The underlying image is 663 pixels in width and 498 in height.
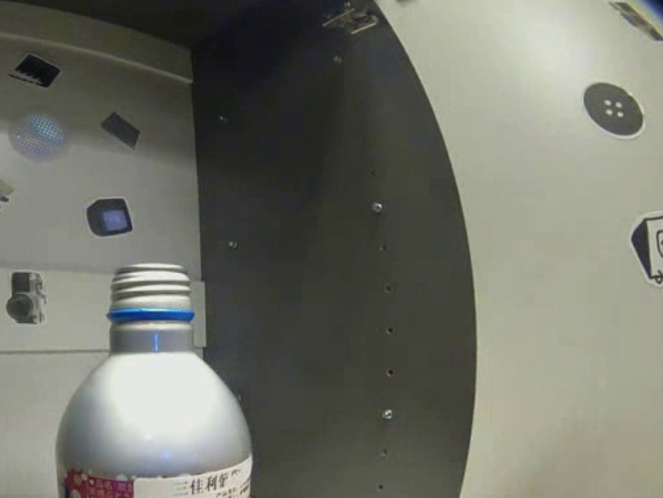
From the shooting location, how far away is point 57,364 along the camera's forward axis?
10.21 inches

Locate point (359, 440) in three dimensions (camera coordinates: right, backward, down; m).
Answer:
(0.030, -0.277, 0.149)

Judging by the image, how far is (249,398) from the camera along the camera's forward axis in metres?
0.345

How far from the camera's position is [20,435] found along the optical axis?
0.728 feet

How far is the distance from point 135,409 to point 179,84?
1.584 ft

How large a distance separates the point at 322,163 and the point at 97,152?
0.691 feet

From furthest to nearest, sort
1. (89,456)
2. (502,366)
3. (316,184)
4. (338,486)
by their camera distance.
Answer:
(316,184) → (338,486) → (502,366) → (89,456)

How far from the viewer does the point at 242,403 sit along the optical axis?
1.139 feet

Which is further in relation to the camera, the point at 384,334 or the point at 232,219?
the point at 232,219

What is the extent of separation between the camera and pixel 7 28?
0.998 ft

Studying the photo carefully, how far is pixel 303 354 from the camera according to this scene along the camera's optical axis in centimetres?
32.3

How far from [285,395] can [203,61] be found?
1.450 ft

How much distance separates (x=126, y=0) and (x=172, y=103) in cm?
16.2

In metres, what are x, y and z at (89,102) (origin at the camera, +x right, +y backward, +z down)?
(-0.224, -0.360, -0.182)

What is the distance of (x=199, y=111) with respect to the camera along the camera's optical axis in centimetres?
46.0

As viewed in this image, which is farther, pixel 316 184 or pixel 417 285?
pixel 316 184

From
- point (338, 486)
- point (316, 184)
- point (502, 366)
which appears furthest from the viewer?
point (316, 184)

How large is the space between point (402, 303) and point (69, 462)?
0.759 ft

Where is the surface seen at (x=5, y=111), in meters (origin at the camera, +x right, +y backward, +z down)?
(-0.272, -0.286, -0.162)

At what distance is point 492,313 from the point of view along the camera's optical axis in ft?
0.776

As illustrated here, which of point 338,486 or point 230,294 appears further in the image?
point 230,294

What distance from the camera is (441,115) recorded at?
27.5 cm

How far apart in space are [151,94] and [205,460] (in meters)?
0.456
